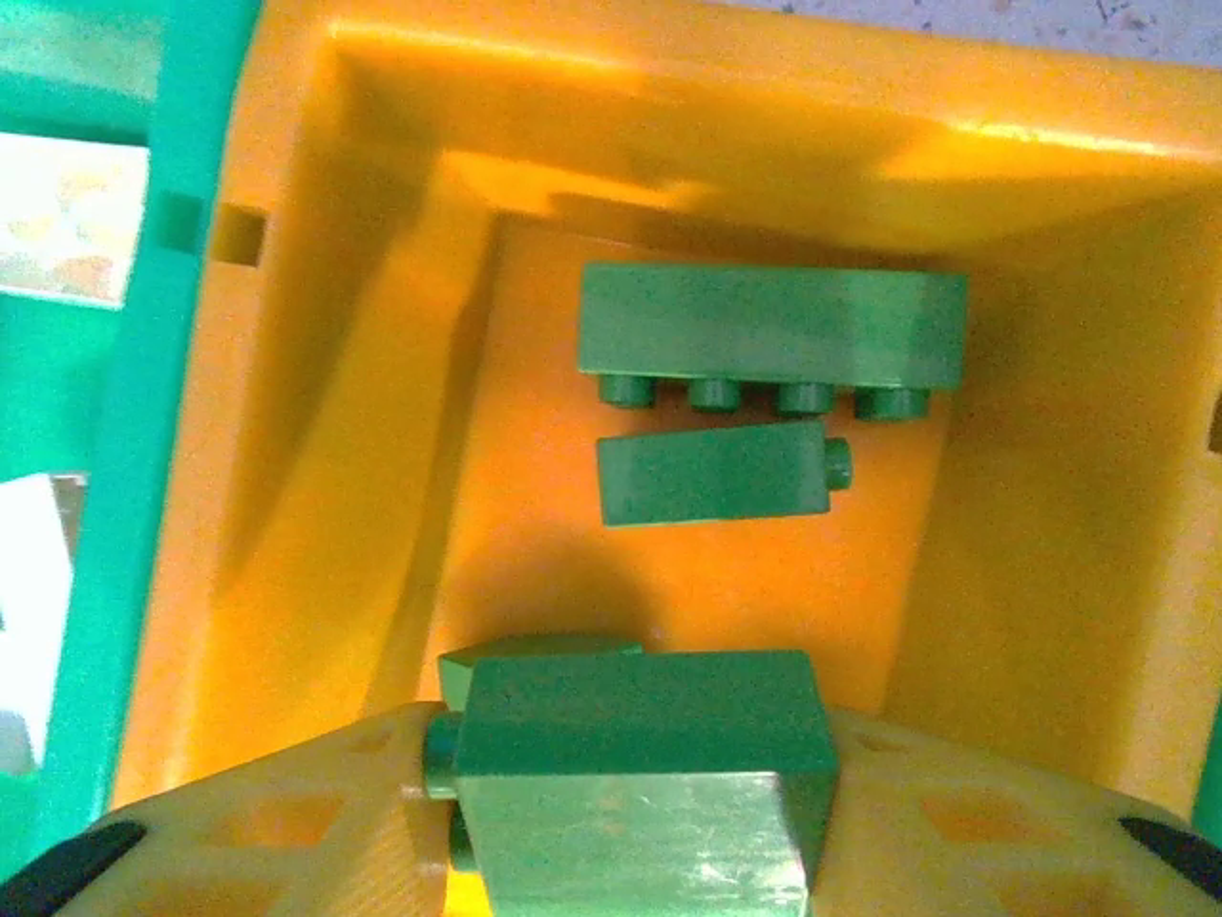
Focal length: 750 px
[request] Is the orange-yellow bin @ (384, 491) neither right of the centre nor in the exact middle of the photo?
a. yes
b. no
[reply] a
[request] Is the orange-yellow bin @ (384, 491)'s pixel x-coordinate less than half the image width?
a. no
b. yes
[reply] b
